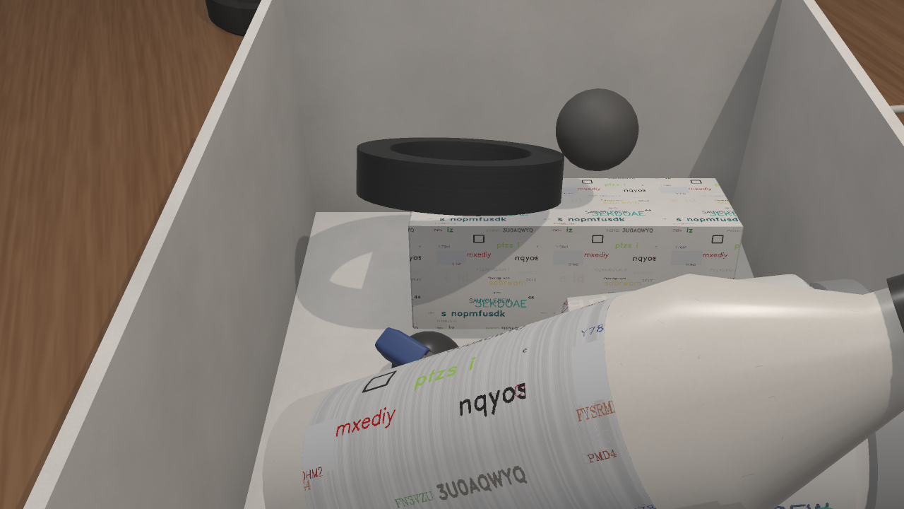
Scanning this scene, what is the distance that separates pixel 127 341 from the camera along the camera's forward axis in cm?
27.6

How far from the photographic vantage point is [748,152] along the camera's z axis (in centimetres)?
54.6

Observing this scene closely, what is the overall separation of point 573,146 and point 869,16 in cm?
54.7

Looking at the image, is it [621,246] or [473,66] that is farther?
[473,66]

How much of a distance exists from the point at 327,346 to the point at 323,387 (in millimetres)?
32

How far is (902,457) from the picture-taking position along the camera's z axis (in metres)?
0.242

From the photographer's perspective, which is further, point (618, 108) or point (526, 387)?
point (618, 108)

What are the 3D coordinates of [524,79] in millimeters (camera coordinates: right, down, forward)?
(45, -108, 523)

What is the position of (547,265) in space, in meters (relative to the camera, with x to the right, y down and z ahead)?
(0.053, 0.006, 0.466)

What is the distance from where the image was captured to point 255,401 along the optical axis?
435 mm

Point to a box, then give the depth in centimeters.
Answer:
(568, 250), 46.1 centimeters

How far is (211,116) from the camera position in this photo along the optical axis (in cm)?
37.4

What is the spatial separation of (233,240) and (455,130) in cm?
20.0

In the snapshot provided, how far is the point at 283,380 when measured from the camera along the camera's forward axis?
1.564 ft

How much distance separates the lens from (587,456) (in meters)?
0.188

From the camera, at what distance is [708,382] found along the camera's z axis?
177mm

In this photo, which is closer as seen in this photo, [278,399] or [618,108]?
[618,108]

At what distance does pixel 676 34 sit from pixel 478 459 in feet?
1.219
